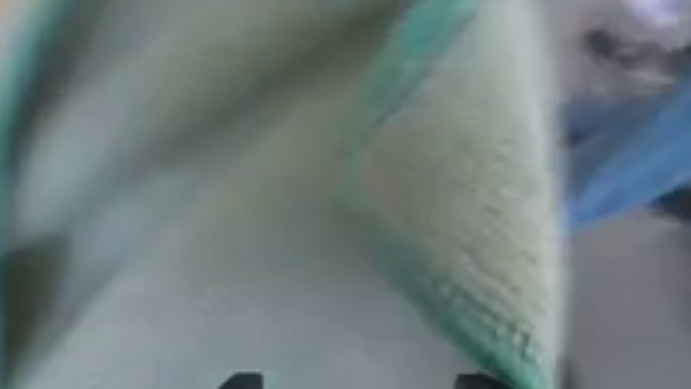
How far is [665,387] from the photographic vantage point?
7.758 ft

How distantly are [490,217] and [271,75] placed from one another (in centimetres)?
4.5

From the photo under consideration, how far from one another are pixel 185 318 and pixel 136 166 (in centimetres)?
3.0

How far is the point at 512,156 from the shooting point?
11.2 cm

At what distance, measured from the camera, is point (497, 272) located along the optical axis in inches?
4.30

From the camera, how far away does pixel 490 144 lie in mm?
112

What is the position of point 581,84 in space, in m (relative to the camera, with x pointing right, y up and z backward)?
(0.853, 0.391, -3.024)

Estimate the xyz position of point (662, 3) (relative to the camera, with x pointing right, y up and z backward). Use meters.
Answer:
(1.392, 0.832, -3.718)

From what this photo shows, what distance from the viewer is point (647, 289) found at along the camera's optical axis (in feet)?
8.57

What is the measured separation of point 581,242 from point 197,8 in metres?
2.49

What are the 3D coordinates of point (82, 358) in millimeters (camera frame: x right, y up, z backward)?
(-50, -31, -144)

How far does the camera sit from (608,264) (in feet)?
8.32

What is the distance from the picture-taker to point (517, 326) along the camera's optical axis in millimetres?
107

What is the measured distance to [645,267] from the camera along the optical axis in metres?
2.67

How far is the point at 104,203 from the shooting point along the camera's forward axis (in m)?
0.15
